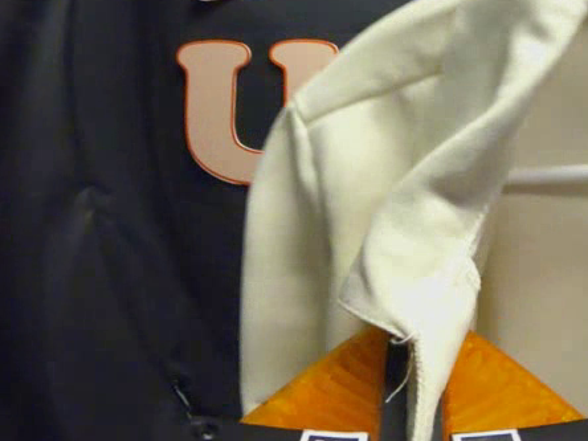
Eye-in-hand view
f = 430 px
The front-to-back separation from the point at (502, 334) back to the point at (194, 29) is 0.600 m.
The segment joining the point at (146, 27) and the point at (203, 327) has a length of 0.778 m.
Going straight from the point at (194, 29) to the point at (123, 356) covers 0.820 m.
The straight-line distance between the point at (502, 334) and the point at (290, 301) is 0.103 m.
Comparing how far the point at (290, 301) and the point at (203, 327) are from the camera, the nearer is the point at (290, 301).
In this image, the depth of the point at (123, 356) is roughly 0.903 m.
